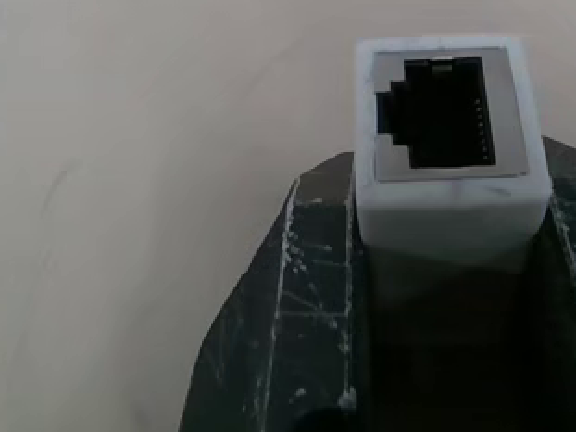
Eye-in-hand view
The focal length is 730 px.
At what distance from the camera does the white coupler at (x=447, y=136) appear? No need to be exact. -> about 0.08 m
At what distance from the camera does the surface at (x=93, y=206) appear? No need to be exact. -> about 0.11 m
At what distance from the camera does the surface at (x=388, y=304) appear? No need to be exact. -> about 0.08 m
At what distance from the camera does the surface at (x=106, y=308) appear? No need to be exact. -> about 0.10 m
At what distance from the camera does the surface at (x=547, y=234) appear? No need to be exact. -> about 0.07 m
